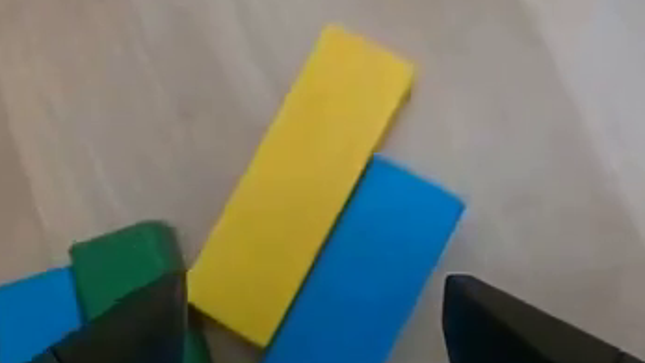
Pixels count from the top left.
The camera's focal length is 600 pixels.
Question: depth from camera for the flat blue bar at (x=346, y=317)
No need to be exact. Tell me briefly.
Answer: About 137mm from the camera.

Question: Which of the two, the point at (x=352, y=309) or the point at (x=225, y=75), is further from the camera? Answer in a sentence.
Answer: The point at (x=225, y=75) is further away.

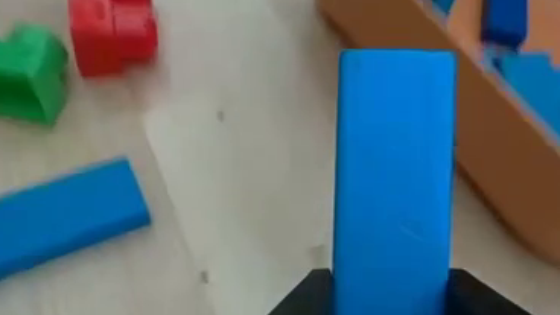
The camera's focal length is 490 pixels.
Question: depth from camera for the flat blue bar block at (x=393, y=222)
No need to be exact. Tell me briefly.
Answer: About 98mm from the camera.

Question: Which of the two, the point at (x=294, y=180) or the point at (x=356, y=108), is further from the camera? Answer in a sentence.
Answer: The point at (x=294, y=180) is further away.

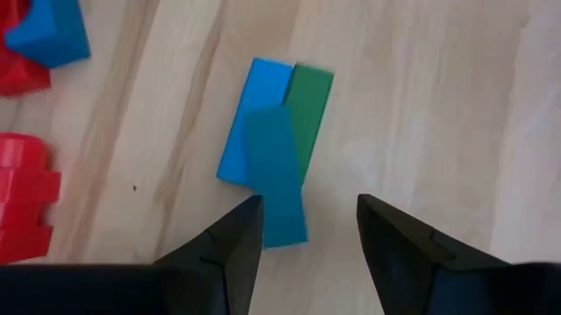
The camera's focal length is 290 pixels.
Question: depth from camera for the blue bar at (x=255, y=115)
No need to be exact. Tell me briefly.
Answer: About 150mm from the camera.

